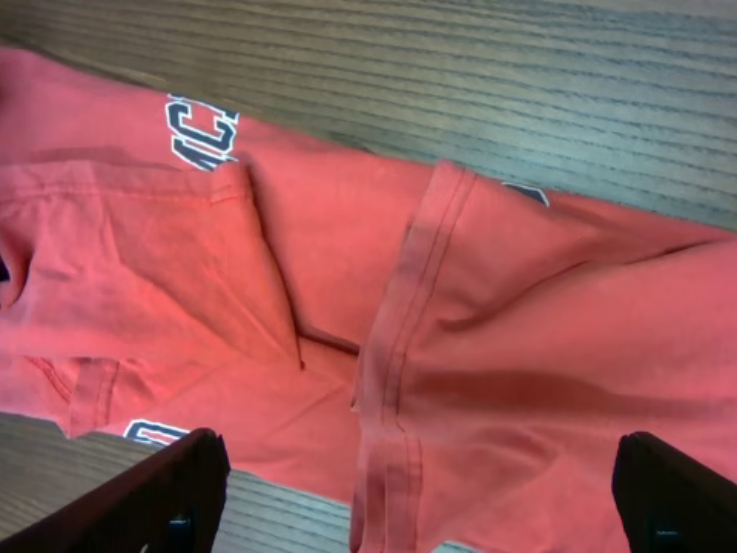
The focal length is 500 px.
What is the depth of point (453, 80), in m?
0.26
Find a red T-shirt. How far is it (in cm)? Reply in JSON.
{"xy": [421, 324], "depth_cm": 25.0}
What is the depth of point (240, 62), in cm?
27.6
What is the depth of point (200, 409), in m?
0.29
